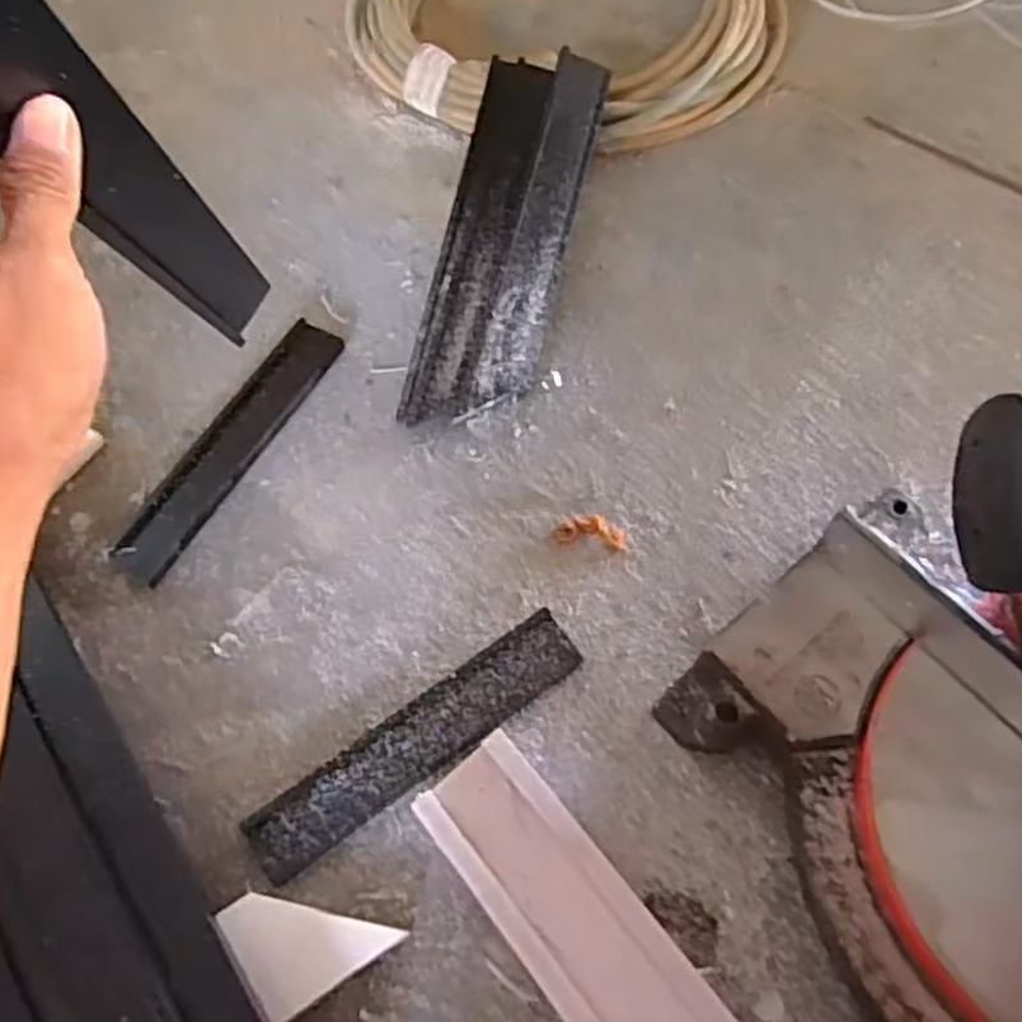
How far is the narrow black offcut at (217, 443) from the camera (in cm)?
73.1
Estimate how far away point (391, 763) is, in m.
0.598
